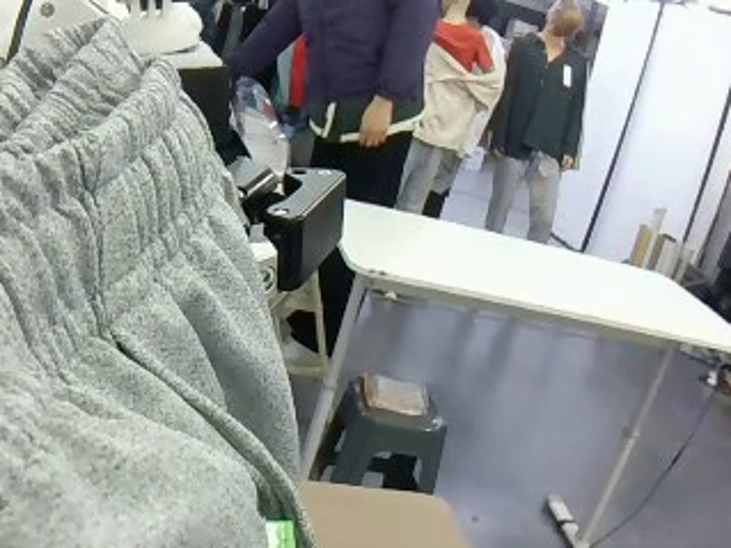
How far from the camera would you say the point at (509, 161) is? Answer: In camera coordinates, the point at (509, 161) has a depth of 4.42 meters.
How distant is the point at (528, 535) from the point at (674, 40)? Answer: The segment joining the point at (674, 40) and the point at (528, 535) has a length of 4.18 meters.
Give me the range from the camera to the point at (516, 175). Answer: Along the camera's viewing axis, the point at (516, 175) is 4.45 meters out.
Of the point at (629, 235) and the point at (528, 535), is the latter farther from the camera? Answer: No.
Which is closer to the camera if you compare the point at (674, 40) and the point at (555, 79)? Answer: Comparing how far the point at (674, 40) and the point at (555, 79) are from the camera, the nearer is the point at (555, 79).
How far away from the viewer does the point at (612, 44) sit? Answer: From the viewpoint of this photo, the point at (612, 44) is 6.10 meters away.
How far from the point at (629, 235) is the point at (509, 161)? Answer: The distance of the point at (509, 161) from the point at (629, 235) is about 1.59 meters.
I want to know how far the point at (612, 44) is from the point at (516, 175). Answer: As the crow flies, the point at (612, 44) to the point at (516, 175) is 2.34 meters.
